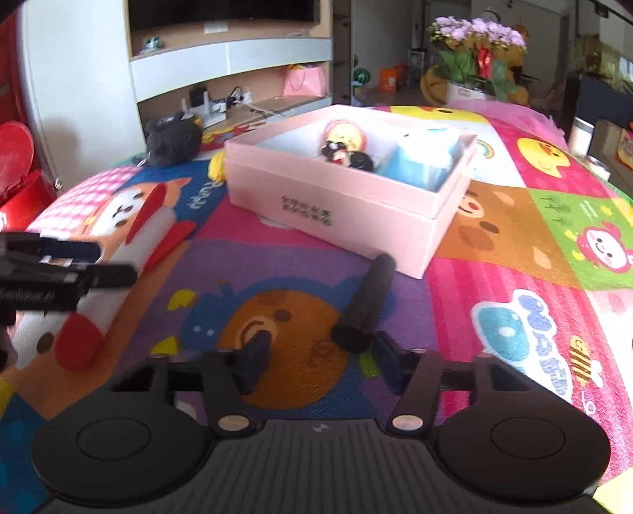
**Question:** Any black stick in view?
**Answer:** yes

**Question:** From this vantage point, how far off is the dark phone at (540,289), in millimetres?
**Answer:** not in this picture

